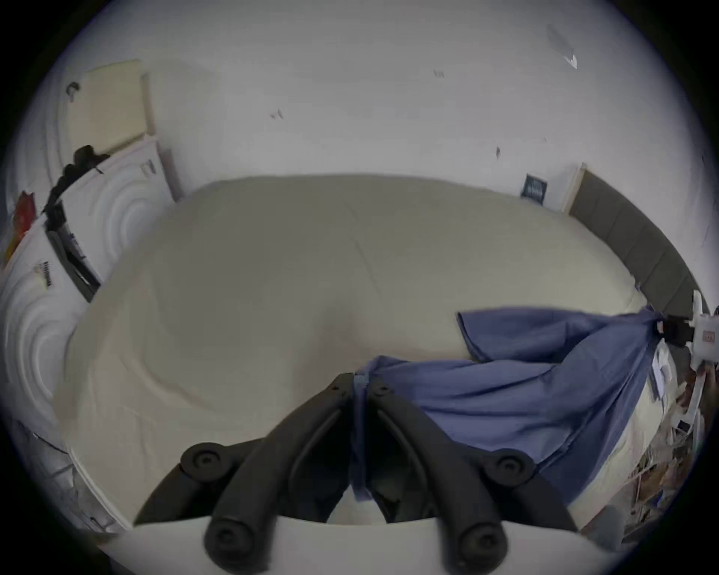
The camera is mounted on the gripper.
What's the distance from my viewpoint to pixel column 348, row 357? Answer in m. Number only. 0.26
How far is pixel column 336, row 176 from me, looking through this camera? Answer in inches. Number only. 30
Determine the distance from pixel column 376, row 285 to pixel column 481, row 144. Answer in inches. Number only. 35
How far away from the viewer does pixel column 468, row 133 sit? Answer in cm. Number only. 67
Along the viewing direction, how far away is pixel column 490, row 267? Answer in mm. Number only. 388
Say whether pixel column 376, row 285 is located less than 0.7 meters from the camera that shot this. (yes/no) yes
